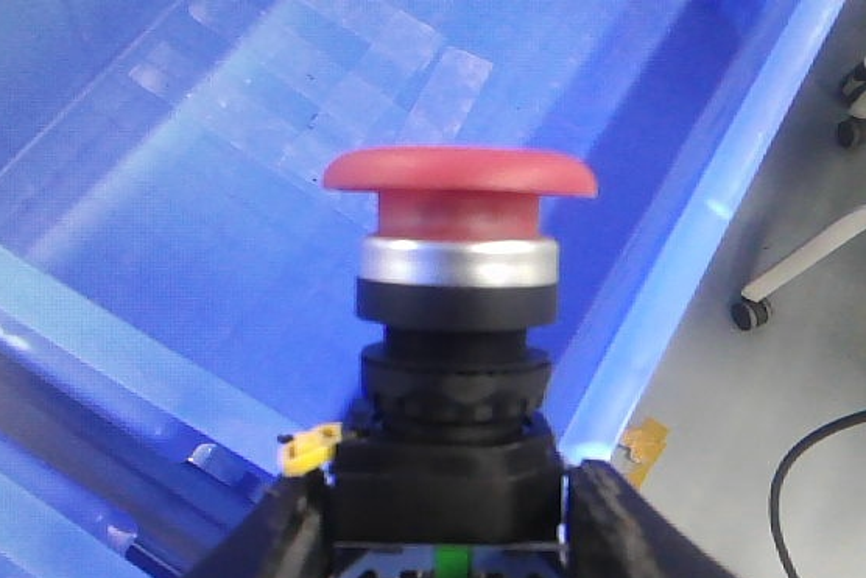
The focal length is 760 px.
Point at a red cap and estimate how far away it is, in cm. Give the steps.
Location: (444, 193)
Opposite edges: (379, 193), (595, 193)
Apparent span = 595 - 379 = 216 px
Physical span ≈ 3.0 cm
Depth = focal length * physical span / apparent span = 760 * 3.0 / 216 = 10.6 cm
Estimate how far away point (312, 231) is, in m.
0.411
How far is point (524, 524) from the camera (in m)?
0.108
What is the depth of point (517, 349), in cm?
11.0
